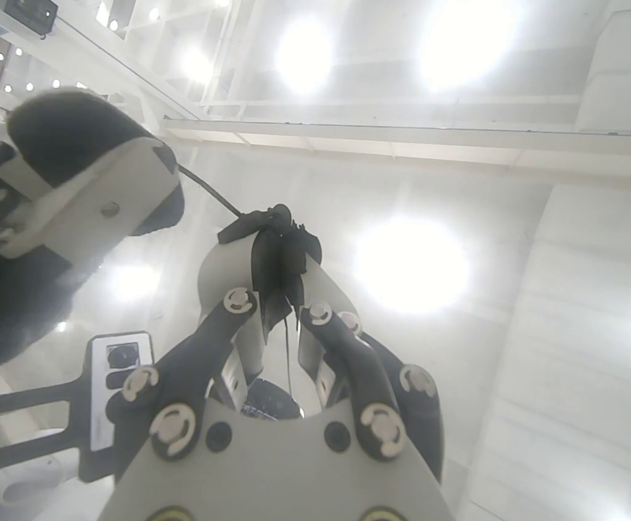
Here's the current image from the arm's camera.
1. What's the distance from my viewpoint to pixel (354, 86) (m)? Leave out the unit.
2.848
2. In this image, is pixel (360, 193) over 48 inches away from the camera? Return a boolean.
True
